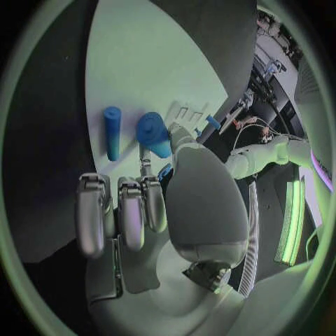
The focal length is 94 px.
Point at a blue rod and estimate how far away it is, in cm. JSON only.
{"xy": [112, 132], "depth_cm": 7.1}
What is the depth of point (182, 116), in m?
0.141
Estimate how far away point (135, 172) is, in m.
0.206
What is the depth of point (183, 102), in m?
0.138
